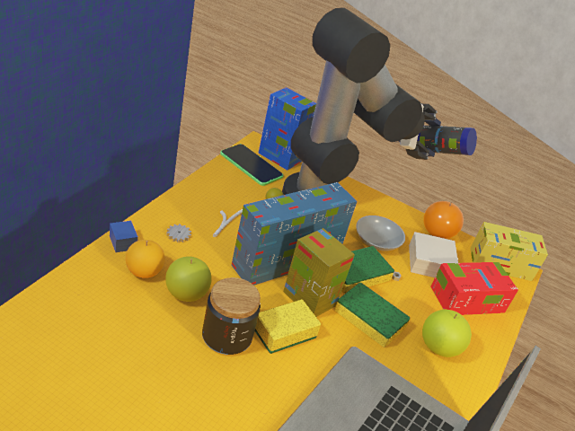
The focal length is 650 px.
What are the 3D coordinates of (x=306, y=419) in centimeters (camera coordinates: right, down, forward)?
(2.8, 30.0, 95.7)

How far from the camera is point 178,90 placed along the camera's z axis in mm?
1624

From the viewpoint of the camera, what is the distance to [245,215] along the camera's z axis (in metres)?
1.112

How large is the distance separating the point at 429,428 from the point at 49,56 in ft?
2.998

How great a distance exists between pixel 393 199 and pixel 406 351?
1.463ft

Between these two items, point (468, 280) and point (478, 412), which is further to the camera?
point (468, 280)

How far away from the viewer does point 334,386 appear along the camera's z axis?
3.329ft

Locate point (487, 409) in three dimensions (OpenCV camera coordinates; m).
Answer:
(0.276, 0.268, 0.909)

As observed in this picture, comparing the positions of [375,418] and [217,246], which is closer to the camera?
[375,418]

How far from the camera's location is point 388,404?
39.73 inches

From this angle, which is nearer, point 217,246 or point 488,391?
point 488,391

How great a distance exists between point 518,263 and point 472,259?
91 mm

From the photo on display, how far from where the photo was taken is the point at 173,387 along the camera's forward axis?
3.170 ft

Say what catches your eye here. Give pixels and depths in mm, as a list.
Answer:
- gear (179, 233): 1226 mm
- phone (252, 164): 1455 mm
- bottle (448, 139): 1466 mm
- block (122, 235): 1155 mm

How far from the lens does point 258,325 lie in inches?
42.06

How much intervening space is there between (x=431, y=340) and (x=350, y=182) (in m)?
0.498

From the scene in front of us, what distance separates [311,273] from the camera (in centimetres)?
109.5

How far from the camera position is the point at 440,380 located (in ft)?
3.561
